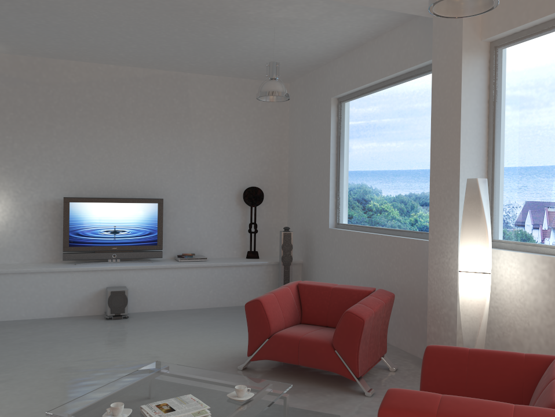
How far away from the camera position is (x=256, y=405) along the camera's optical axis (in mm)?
3244

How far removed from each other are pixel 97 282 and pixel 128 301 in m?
0.49

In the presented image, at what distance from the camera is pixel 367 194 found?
6.44m

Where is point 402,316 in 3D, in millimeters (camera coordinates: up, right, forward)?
(-1160, 1343, 5523)

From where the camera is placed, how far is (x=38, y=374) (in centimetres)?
457

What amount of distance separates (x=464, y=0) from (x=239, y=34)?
3.39 metres

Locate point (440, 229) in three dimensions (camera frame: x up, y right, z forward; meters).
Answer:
(-0.19, 1.47, 4.68)

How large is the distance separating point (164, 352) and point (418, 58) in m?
3.99

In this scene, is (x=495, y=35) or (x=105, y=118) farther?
(x=105, y=118)

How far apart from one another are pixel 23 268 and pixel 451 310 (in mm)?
5217

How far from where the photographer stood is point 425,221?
5.38 m

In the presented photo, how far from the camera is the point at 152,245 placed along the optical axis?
7.48m

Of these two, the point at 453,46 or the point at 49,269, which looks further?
the point at 49,269

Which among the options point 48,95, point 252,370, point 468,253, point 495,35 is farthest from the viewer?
point 48,95

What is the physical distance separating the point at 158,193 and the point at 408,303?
4.11m

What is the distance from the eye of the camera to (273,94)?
553 centimetres

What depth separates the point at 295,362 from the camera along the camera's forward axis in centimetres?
447

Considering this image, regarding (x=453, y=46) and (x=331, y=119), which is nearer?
(x=453, y=46)

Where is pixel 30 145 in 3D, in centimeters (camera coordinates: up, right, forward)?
(87, -341, 707)

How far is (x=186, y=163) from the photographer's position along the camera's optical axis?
788 centimetres

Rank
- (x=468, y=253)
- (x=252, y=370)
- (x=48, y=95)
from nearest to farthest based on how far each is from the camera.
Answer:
1. (x=468, y=253)
2. (x=252, y=370)
3. (x=48, y=95)

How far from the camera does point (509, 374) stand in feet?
9.82

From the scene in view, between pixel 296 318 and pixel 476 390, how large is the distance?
2243 millimetres
